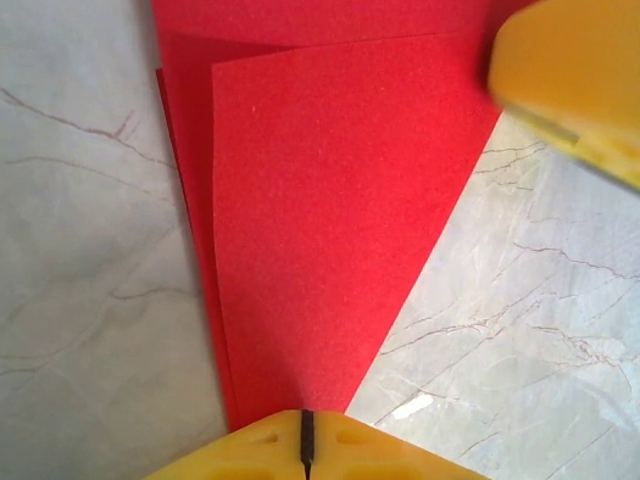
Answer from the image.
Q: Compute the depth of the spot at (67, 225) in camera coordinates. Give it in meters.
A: 0.061
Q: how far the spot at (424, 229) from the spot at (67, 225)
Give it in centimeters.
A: 6.9
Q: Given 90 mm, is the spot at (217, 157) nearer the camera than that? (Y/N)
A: Y
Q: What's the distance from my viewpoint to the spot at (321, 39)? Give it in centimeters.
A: 7.8
